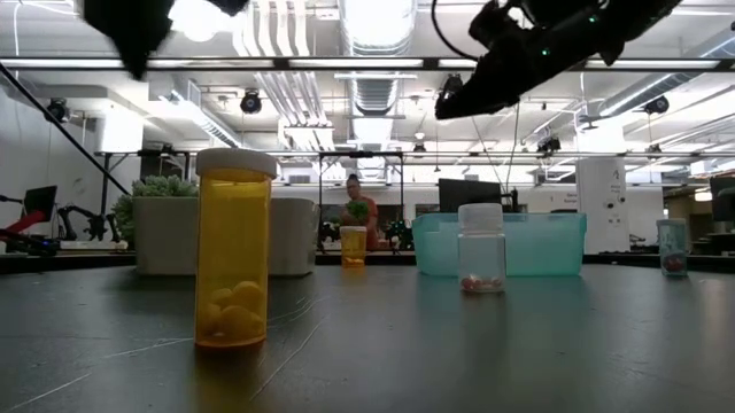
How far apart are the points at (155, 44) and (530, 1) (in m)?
0.42
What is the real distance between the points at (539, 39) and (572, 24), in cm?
3.7
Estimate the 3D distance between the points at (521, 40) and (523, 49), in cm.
0.9
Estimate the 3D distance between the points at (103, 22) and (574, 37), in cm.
45.2
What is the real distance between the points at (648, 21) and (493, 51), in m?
0.16
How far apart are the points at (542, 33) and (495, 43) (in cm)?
9.6
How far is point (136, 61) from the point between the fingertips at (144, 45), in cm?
2.4
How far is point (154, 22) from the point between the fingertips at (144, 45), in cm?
2.7
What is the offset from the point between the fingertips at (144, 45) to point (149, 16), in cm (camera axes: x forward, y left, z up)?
-2.1, -1.6, 0.8
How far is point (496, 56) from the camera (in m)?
0.46
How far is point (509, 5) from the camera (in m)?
0.41
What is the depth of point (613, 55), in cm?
42.7
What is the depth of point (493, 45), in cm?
38.7
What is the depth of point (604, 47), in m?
0.43
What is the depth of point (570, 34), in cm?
42.0
